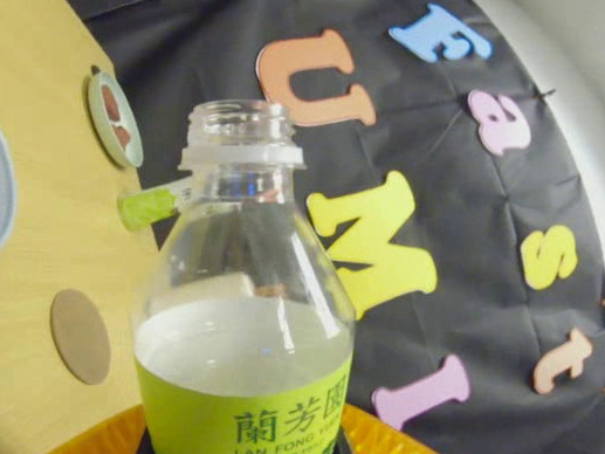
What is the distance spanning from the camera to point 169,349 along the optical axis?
0.084 meters

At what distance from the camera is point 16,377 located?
19.8cm

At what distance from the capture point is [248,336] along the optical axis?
0.084 meters

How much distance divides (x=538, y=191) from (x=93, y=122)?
3.983 ft

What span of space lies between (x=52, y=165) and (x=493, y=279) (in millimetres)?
1033

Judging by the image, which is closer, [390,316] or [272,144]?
[272,144]

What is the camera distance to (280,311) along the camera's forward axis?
3.46 inches

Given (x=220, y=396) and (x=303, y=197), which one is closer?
(x=220, y=396)

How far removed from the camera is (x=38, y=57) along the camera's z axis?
1.379 ft

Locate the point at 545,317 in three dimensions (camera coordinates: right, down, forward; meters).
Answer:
(0.762, 0.293, 0.945)

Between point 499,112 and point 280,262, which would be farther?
point 499,112

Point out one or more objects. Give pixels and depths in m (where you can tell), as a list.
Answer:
- small brown coaster (80, 336): 0.327 m
- small round dish (114, 116)
- bottle (246, 339): 0.084 m

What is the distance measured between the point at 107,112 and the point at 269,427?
67.4 cm

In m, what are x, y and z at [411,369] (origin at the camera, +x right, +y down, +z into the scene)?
(0.281, 0.393, 0.845)

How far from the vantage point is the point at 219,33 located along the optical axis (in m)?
0.838

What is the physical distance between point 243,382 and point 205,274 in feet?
0.104

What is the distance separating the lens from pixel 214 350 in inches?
3.25

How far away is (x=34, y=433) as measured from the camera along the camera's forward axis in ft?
0.596
